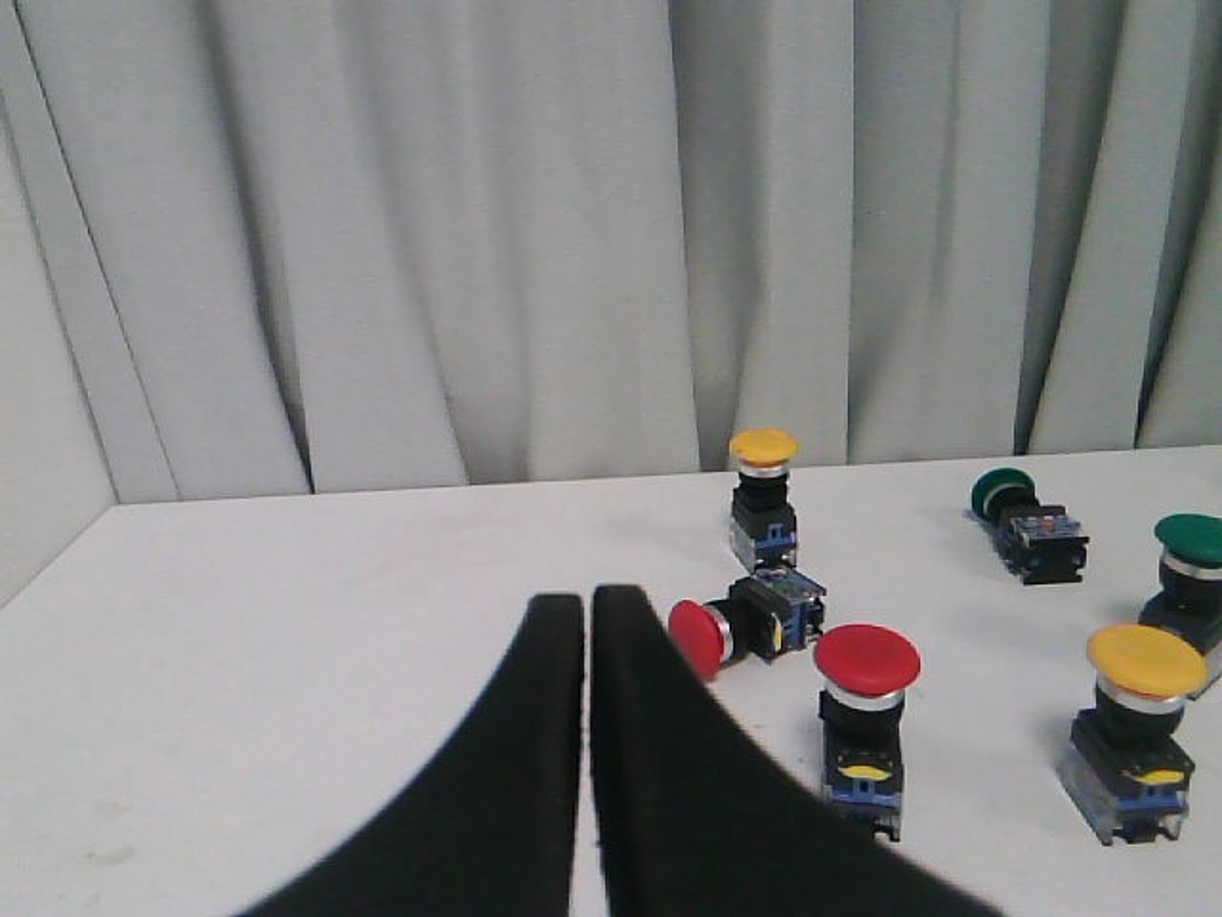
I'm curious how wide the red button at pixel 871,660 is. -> 1.4 inches
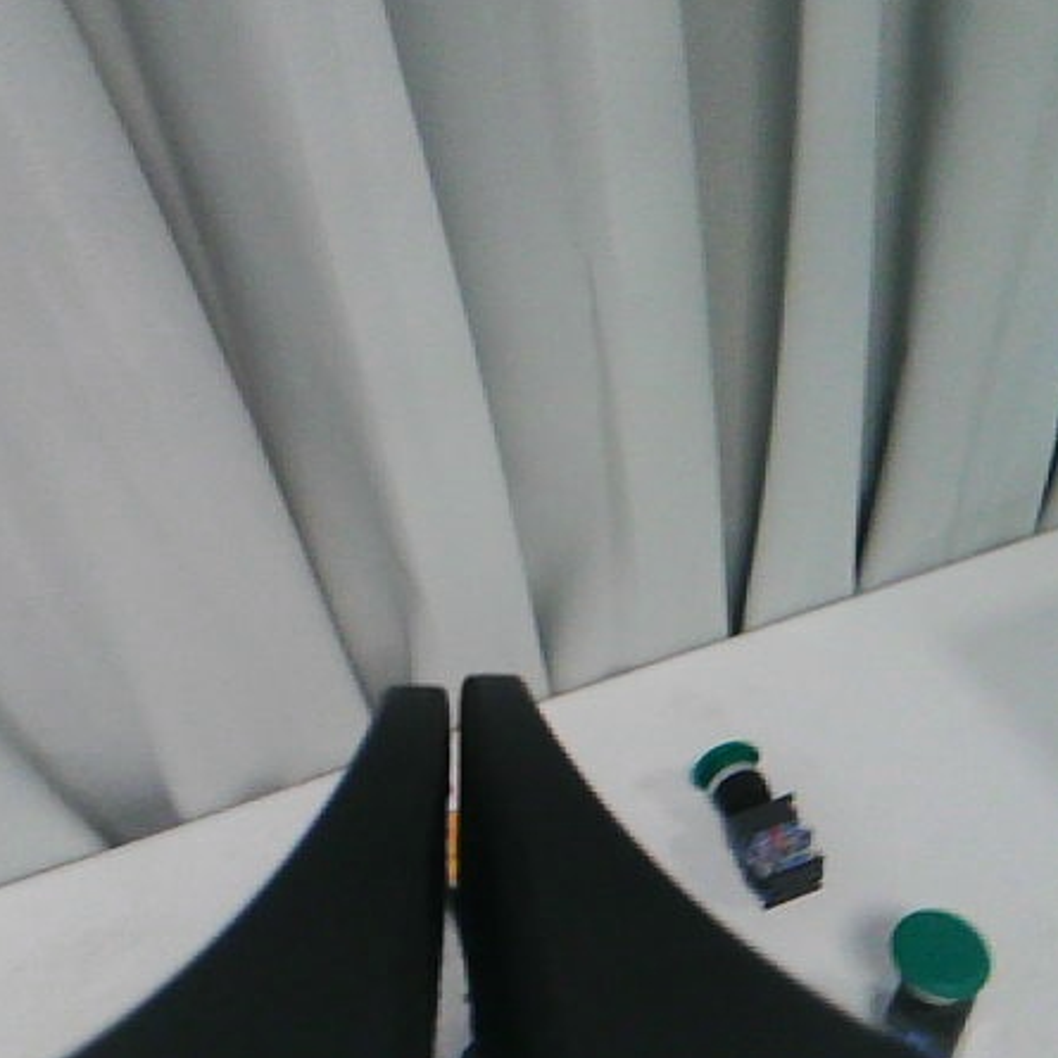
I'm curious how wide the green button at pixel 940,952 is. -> 1.4 inches
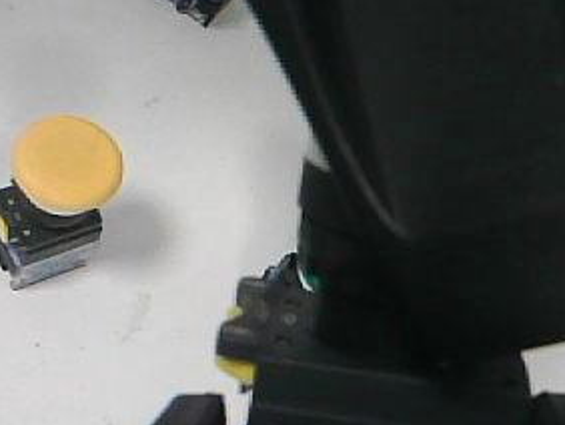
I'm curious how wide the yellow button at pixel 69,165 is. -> 1.5 inches
